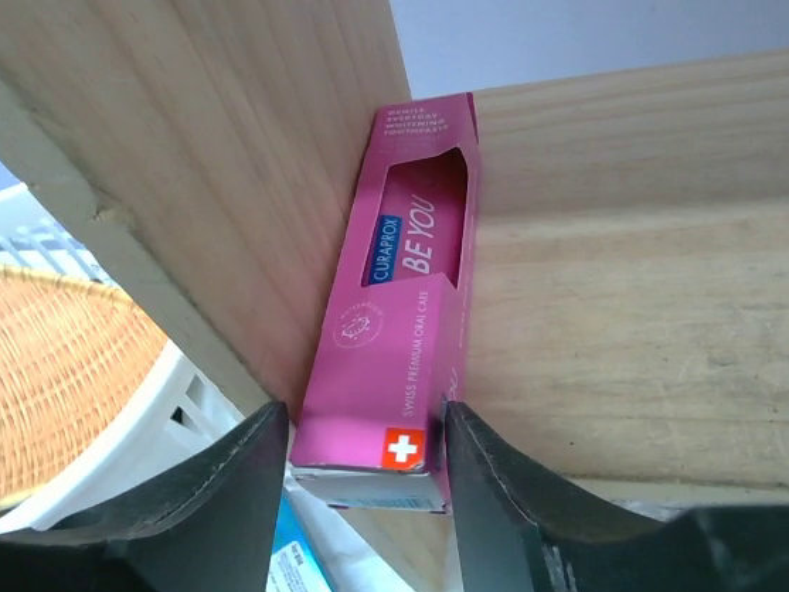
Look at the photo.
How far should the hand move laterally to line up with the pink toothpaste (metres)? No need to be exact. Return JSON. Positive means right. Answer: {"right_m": 0.01}
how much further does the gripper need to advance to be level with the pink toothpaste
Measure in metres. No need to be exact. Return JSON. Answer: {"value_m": 0.04}
